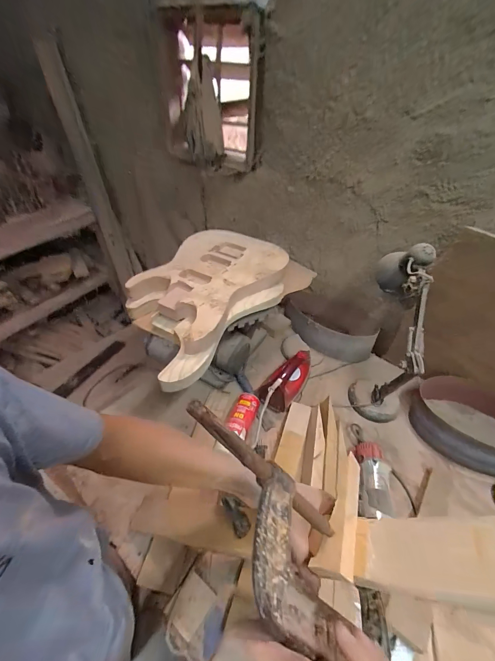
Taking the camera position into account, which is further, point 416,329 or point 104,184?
point 104,184

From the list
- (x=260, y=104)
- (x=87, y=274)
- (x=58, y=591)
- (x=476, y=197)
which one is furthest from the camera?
(x=87, y=274)

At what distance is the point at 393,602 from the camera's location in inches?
20.92

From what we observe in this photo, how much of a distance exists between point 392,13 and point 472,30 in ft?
0.529

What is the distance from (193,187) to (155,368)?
81.6cm

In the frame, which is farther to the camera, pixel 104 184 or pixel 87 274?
pixel 87 274

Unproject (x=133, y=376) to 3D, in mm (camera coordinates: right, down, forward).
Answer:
(-530, 214, 1366)

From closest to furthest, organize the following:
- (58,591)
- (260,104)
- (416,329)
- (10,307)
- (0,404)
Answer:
1. (0,404)
2. (58,591)
3. (416,329)
4. (260,104)
5. (10,307)

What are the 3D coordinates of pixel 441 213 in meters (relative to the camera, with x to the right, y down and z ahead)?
(0.527, -0.317, 0.799)

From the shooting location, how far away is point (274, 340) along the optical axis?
1.069 m

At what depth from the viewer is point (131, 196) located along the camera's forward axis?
1.323 meters

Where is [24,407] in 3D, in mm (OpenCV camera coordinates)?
(-217, 75, 287)

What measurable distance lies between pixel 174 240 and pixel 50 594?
4.366 feet

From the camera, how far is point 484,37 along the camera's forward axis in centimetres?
59.6

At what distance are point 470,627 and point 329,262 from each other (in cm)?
95.8

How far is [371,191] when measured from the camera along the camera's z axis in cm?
86.5

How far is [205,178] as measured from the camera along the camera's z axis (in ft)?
3.524

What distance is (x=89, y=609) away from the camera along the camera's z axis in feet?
1.123

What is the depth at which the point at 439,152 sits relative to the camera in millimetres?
728

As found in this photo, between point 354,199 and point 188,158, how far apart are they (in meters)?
0.596

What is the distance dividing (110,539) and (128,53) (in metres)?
1.333

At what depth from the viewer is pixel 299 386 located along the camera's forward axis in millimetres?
873

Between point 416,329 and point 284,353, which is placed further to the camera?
point 284,353
